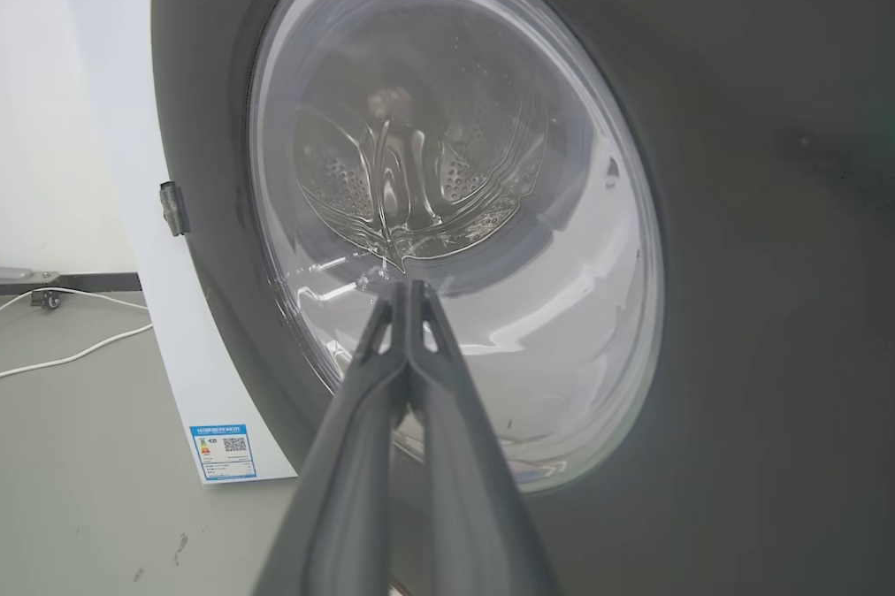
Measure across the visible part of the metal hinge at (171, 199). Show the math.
True span ≈ 4.6 cm
Endpoints: (167, 181), (179, 234)
Apparent span = √((179 − 167)² + (234 − 181)²) = 54 px
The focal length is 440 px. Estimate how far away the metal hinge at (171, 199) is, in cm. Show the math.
Distance from the camera = focal length × true span ÷ apparent span = 440 × 4.6 ÷ 54 = 37.5 cm
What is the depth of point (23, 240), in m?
0.95
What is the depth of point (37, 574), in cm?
50.5
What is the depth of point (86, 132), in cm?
86.4
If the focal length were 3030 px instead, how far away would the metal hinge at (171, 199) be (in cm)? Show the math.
Distance from the camera = focal length × true span ÷ apparent span = 3030 × 4.6 ÷ 54 = 258.1 cm
